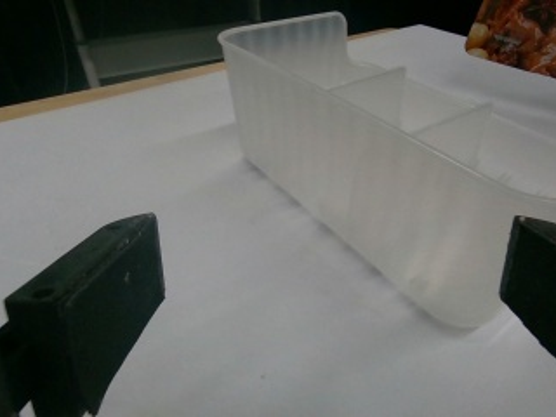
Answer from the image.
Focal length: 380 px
Question: For the log: distance between the point at 332,235 and the point at 139,245? Answer in cm.
Answer: 17.1 cm

Question: Which is nearer to the camera, would you say: the point at 139,245 or the point at 16,226?
Answer: the point at 139,245

Question: i need the depth for the point at 108,30
Answer in cm.
Answer: 146.8 cm

Question: what depth is the point at 52,277 at
Answer in cm.
Answer: 6.5 cm

Question: What is the Euclidean distance between the point at 146,51 and the point at 52,277? Answer in cm.
Answer: 173.9 cm

Question: How far into the scene is the point at 332,235, counting from the camera? Answer in cm.
Answer: 24.1 cm

Question: Say the depth of the point at 146,51. Answer in cm.
Answer: 159.0 cm

Question: Is it more than 40 cm from the camera to the point at 358,362?
Answer: no

